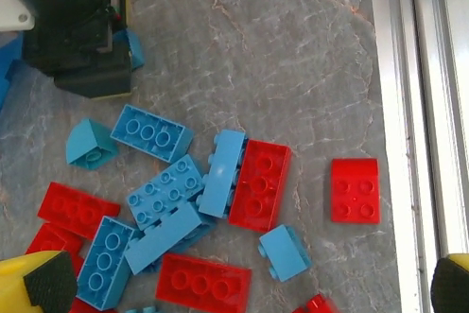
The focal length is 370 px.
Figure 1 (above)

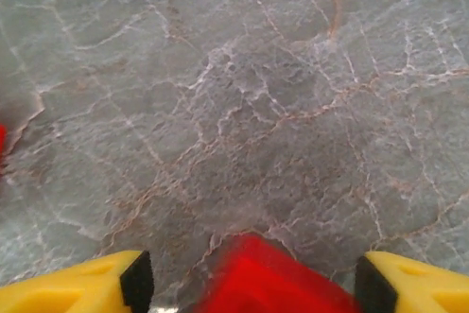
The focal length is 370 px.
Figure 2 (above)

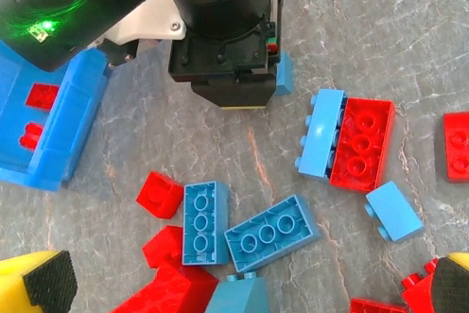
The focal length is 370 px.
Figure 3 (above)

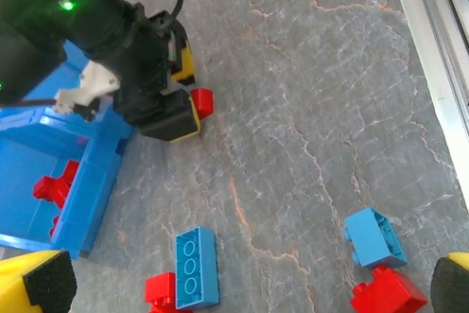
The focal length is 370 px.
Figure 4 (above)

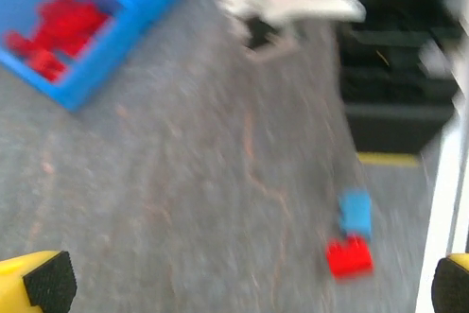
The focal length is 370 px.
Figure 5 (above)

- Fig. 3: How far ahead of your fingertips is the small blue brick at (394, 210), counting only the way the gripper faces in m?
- About 0.112 m along the axis.
